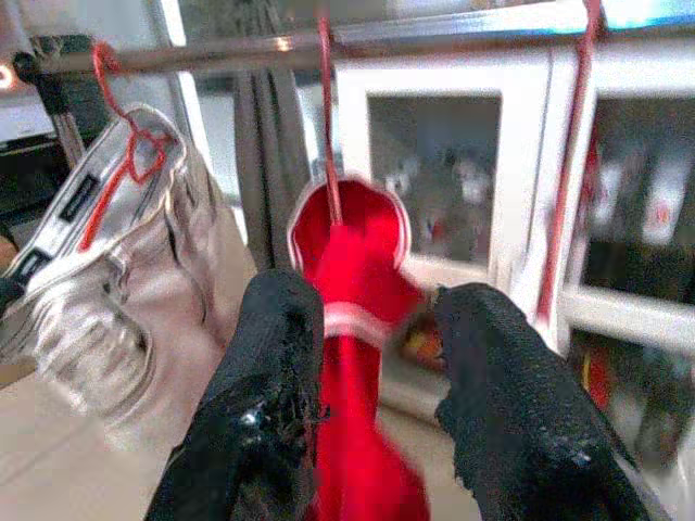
**distance from camera to the point at (503, 76)?**
64.3 cm

**in the picture how much farther away the point at (263, 113) is than the point at (68, 205)**
73.4 cm

**Judging from the image, how far is the point at (263, 113) from the point at (502, 172)?**
71.3 cm

**How far off is the point at (68, 205) from the point at (503, 76)?**
59.5 cm

